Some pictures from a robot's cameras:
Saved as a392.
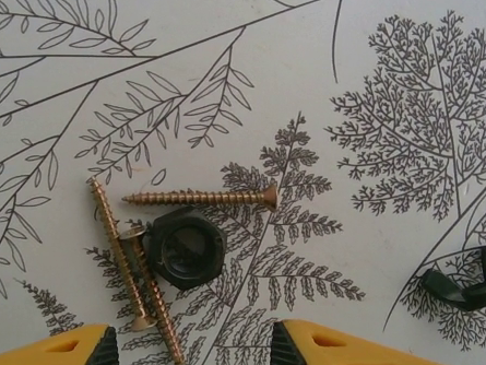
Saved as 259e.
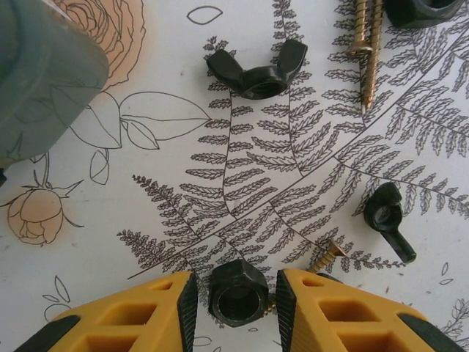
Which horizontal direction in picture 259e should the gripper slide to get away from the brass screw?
Left
